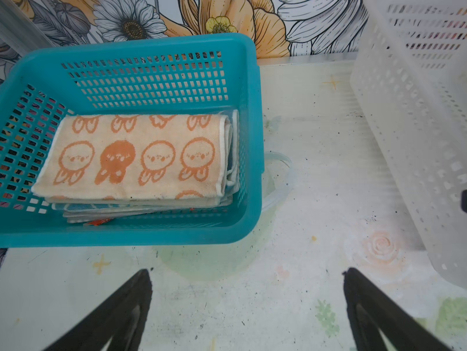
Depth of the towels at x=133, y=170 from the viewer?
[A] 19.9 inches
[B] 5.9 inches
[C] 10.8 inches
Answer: [C] 10.8 inches
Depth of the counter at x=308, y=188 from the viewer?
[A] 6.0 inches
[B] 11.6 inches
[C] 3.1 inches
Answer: [B] 11.6 inches
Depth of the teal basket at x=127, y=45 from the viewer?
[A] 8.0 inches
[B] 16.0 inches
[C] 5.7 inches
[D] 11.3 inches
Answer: [D] 11.3 inches
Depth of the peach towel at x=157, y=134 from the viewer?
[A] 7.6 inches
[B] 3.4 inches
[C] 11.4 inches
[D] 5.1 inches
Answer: [C] 11.4 inches
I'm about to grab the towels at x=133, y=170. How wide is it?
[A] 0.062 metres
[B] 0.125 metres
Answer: [B] 0.125 metres
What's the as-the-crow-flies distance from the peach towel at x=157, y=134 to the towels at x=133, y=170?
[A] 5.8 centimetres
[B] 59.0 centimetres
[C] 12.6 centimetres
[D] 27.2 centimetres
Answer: [A] 5.8 centimetres
